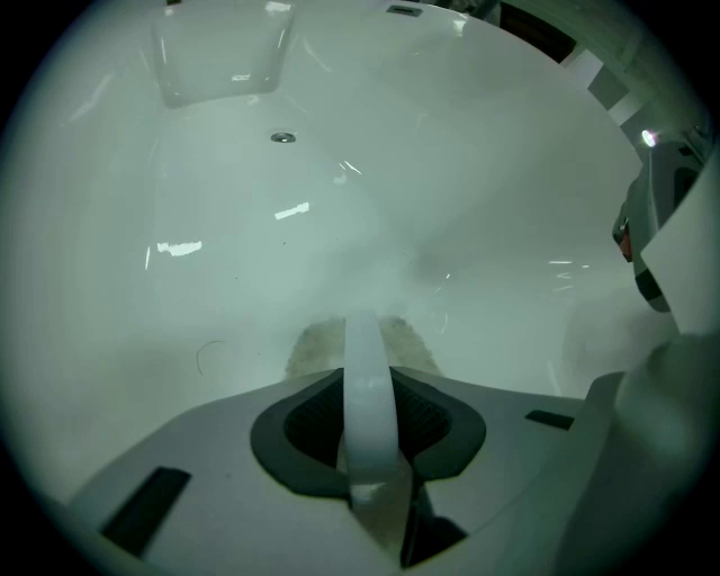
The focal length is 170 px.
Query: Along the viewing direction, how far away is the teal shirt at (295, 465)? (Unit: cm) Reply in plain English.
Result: I can't spot any teal shirt.
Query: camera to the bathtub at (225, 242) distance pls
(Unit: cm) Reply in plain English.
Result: I'd estimate 20.0 cm.
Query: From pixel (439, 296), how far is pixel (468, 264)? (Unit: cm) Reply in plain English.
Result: It's about 7.1 cm.
